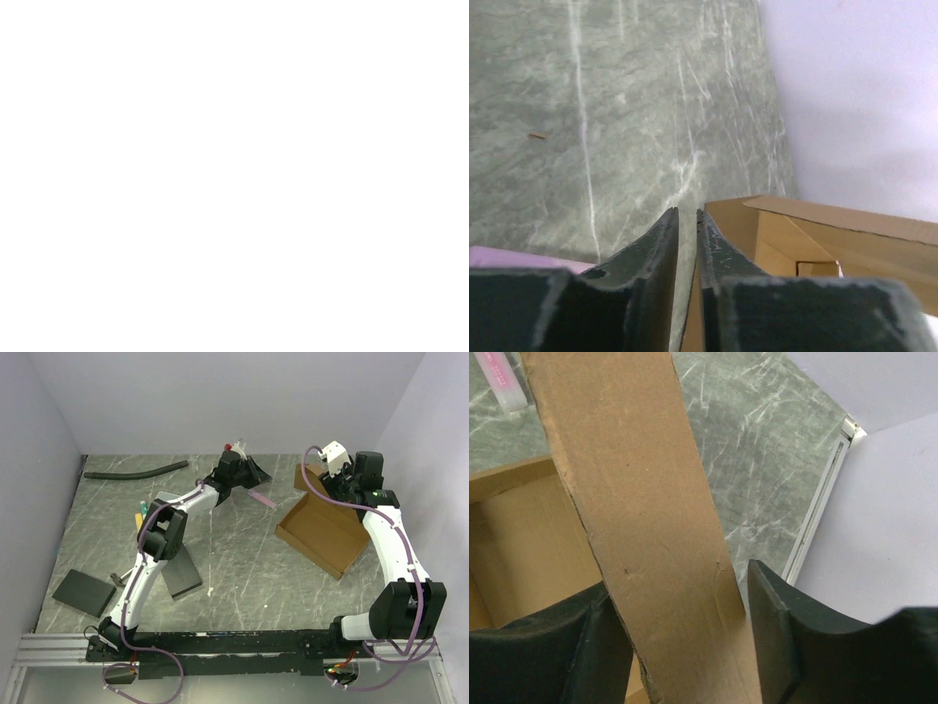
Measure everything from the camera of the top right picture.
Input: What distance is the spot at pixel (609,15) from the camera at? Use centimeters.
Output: Roughly 23.8 centimeters.
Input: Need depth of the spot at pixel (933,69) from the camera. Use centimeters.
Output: Looks like 44.1 centimeters.
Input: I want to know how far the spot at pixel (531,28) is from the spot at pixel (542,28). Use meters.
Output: I'd say 0.007 meters.
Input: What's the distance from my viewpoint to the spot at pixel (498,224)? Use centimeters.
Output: Around 16.2 centimeters.
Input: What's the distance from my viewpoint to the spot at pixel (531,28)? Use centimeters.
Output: 18.8 centimeters or so.
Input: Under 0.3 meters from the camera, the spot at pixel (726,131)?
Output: no
